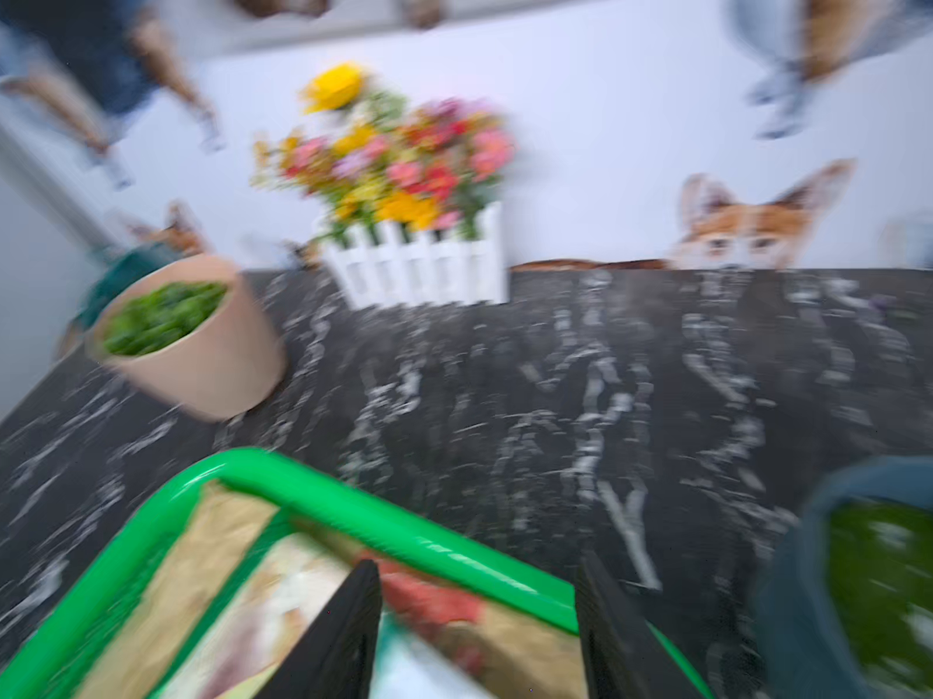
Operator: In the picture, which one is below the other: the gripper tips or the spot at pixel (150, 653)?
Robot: the spot at pixel (150, 653)
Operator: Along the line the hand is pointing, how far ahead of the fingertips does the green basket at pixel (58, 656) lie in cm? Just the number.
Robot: 7.2
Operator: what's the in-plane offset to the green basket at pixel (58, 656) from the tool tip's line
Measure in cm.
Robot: left 25.8, then down 17.3
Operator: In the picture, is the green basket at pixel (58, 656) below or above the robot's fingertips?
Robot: below
